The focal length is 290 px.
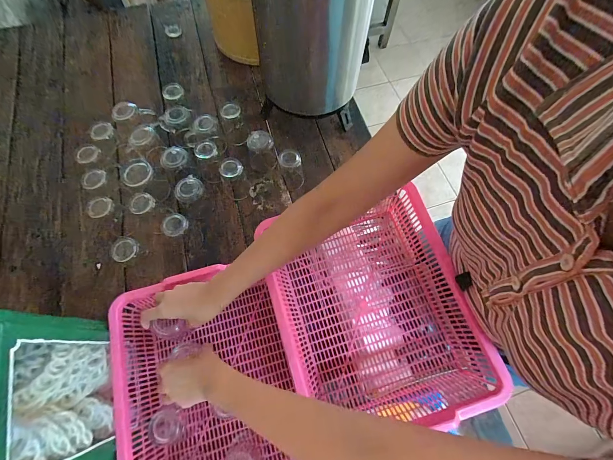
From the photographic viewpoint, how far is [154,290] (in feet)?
1.74

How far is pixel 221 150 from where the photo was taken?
2.522 ft

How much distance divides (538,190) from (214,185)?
2.133ft

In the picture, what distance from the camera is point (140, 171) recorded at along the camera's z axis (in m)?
0.66

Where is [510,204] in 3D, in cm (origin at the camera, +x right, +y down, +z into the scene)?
(16.3, -2.0, 23.1)

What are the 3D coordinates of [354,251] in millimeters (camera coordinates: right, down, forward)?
(102, 46, 614)

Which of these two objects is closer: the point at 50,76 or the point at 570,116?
the point at 570,116

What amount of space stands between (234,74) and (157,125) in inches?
11.62

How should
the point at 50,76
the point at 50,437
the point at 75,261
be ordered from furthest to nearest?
the point at 50,76
the point at 75,261
the point at 50,437

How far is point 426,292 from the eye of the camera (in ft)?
1.88

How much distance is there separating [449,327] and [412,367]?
0.340 feet

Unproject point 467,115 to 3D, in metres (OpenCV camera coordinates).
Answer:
(0.126, -0.089, 0.226)

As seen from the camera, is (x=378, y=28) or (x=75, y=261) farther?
(x=378, y=28)

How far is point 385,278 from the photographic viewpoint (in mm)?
588

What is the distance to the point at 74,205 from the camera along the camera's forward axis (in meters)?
0.69

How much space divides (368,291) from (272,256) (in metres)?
0.25

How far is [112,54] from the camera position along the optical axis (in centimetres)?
83.0

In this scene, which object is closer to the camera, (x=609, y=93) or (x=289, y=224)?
(x=609, y=93)

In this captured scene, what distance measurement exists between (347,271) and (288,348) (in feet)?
0.63

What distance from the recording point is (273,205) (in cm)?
72.3

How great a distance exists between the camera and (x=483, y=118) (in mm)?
214

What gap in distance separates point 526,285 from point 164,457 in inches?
23.90

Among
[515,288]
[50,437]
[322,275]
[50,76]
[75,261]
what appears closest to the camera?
[515,288]
